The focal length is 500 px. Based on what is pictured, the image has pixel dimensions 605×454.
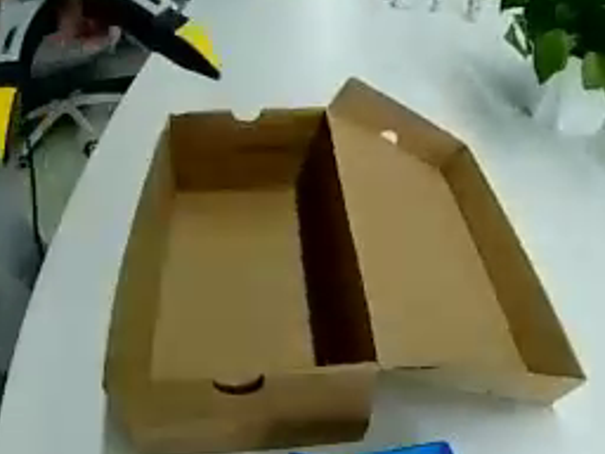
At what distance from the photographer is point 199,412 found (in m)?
0.262

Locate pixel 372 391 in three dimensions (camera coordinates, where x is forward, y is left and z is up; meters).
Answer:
(0.262, -0.037, -0.090)

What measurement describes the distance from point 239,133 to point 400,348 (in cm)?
28.5

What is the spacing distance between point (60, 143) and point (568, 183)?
2202 mm

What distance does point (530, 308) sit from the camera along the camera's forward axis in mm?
354

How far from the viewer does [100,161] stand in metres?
0.570

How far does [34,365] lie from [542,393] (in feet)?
1.282

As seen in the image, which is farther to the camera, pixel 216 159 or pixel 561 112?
pixel 561 112

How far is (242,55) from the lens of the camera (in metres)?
0.820

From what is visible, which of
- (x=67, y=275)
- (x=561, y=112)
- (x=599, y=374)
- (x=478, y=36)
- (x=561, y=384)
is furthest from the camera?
(x=478, y=36)

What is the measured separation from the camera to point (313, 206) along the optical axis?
0.476m

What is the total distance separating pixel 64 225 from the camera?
1.587ft

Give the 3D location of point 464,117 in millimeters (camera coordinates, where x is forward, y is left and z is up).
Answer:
(668, -220, 161)

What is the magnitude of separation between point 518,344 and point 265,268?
0.720ft

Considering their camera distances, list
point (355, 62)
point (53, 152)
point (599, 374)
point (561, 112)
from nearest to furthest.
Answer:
point (599, 374) → point (561, 112) → point (355, 62) → point (53, 152)

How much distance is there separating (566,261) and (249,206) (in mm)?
320

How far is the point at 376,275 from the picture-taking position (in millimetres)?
312

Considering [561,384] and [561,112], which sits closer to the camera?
[561,384]

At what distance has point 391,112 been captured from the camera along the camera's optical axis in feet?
1.576

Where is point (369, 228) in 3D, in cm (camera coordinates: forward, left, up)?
(35.1, -4.7, -0.1)

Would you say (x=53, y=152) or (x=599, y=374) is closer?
(x=599, y=374)

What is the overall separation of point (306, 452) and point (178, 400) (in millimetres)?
99

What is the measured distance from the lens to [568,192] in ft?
1.768
